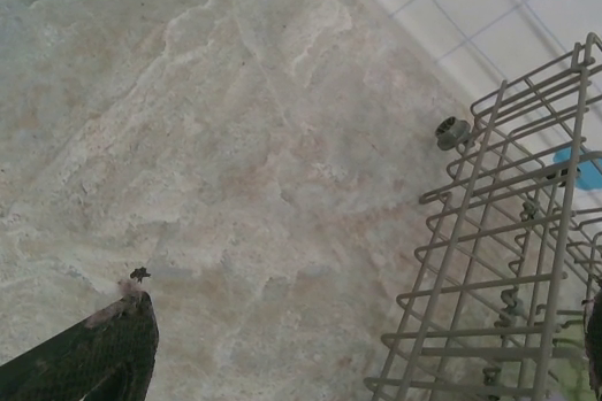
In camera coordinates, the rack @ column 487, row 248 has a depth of 17.1 inches.
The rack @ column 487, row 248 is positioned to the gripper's right.
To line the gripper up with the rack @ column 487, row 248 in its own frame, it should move 4.5 inches right and 8.0 inches down.
